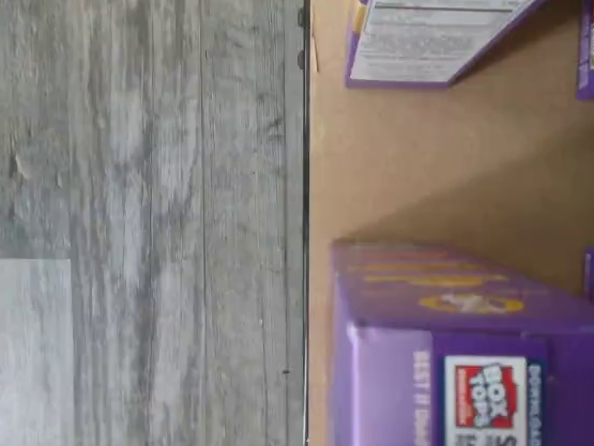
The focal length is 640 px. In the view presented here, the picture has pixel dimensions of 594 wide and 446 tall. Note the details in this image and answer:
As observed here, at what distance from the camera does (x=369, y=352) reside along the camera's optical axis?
0.100 metres

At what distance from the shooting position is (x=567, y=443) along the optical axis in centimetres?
9.9

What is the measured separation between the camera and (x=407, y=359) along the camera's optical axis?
0.327 ft

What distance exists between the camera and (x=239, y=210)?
371 mm

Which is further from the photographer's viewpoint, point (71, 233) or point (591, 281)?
point (71, 233)

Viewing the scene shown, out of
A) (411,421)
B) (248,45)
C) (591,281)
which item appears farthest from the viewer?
(248,45)

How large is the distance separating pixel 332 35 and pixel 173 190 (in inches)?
5.22

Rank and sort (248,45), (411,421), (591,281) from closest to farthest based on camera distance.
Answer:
(411,421) → (591,281) → (248,45)

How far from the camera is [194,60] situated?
0.368 metres

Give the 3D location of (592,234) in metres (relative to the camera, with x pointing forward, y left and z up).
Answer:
(0.292, -0.135, -0.005)

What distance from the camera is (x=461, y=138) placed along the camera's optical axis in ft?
0.966

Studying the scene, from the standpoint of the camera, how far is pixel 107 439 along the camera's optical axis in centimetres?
37.8

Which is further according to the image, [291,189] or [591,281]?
[291,189]

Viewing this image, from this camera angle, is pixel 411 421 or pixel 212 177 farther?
pixel 212 177

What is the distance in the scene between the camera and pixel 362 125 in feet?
0.976

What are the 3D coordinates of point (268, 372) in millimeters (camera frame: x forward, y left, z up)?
(374, 17, -87)

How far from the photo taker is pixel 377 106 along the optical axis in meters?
0.297

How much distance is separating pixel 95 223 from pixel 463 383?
310mm

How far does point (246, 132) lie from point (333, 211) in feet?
0.311

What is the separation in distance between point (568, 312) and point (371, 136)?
7.72 inches

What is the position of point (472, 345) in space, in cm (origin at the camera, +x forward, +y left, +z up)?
(9.9, -2.7, -1.9)

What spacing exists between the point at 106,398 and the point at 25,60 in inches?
7.76
